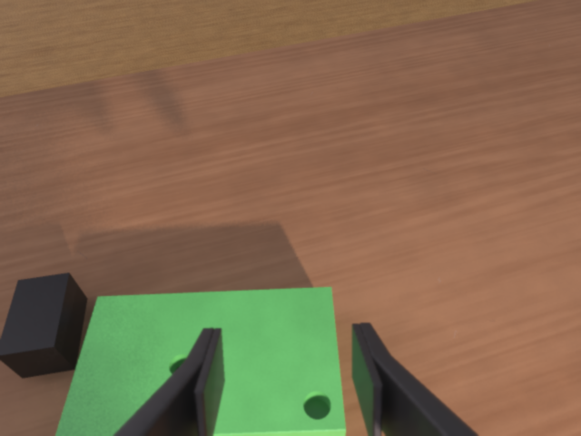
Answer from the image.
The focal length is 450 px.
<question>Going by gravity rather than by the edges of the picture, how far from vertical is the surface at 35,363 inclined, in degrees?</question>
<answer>0</answer>
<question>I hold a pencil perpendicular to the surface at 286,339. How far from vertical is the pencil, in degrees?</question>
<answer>0</answer>
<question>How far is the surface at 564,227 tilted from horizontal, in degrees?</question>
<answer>0</answer>
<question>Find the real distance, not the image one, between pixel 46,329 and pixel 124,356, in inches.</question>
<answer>2</answer>
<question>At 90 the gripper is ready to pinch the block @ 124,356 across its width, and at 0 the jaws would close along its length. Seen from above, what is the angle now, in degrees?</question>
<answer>0</answer>
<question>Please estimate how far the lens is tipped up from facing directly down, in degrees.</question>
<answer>42</answer>
